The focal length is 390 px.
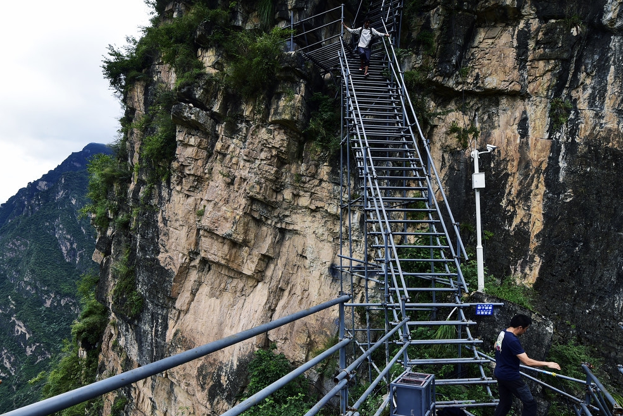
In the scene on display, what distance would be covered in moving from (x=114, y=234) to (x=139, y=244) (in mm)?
3032

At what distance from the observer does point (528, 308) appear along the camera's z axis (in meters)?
5.92

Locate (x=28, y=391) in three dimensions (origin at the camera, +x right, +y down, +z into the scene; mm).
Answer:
(-33764, 21909, 45314)

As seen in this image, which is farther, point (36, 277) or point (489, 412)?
point (36, 277)

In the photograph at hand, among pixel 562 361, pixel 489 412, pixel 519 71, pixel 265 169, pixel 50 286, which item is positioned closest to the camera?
pixel 489 412

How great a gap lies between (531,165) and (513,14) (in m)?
3.12

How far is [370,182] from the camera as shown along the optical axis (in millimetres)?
7488

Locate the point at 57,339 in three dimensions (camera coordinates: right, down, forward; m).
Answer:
(-39.16, 20.27, 58.77)

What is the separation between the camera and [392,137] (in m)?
8.74

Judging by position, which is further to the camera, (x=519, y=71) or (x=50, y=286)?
(x=50, y=286)

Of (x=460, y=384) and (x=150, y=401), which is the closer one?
(x=460, y=384)

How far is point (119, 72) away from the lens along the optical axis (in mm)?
14805

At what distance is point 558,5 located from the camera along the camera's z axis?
7497 millimetres

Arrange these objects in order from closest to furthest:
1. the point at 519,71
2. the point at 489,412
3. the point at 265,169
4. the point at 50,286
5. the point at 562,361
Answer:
the point at 489,412 → the point at 562,361 → the point at 519,71 → the point at 265,169 → the point at 50,286

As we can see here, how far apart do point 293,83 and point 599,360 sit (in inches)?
328

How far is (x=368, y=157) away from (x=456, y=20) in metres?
3.78

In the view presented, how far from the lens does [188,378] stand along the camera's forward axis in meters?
10.2

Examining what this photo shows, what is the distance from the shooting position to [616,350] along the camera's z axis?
6151 millimetres

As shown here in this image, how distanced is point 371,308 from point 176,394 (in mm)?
6465

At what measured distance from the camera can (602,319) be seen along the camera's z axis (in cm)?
638

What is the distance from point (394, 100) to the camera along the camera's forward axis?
9.02m

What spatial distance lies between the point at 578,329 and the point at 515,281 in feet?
4.01

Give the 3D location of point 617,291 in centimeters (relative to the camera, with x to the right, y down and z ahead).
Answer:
(504, 138, 633)
